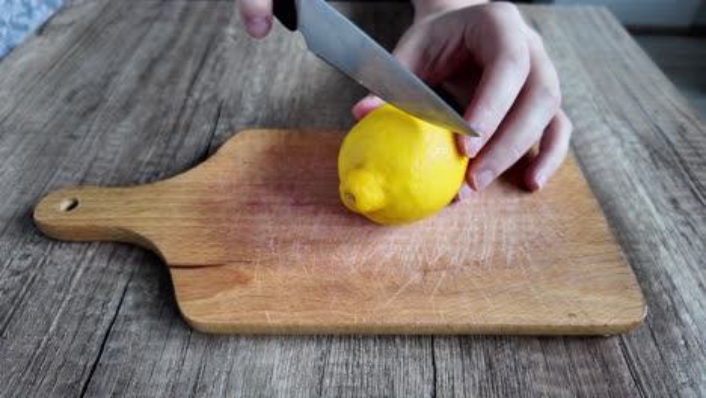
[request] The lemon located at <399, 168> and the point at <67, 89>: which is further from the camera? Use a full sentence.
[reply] Of the lemon located at <399, 168> and the point at <67, 89>, the one with the larger depth is the point at <67, 89>.
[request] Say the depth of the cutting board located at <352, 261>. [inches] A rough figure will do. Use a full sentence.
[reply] Looking through the camera, the cutting board located at <352, 261> is about 17 inches away.
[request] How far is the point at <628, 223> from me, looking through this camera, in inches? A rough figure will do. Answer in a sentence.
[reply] The distance between the camera and the point at <628, 223> comes out to 19 inches.
